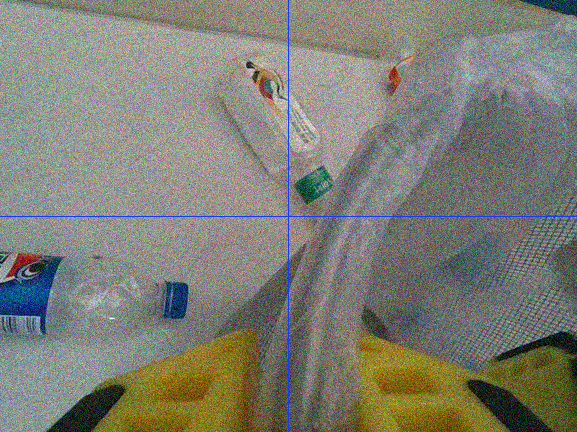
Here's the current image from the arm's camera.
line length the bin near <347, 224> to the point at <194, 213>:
29.8 cm
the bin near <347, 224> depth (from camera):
8.4 cm
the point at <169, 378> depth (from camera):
6.9 cm
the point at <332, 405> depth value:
6.2 cm
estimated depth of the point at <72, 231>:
31.2 cm
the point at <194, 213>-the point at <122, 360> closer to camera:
The point at <122, 360>
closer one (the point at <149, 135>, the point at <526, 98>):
The point at <526, 98>
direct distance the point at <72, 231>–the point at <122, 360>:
12.1 cm
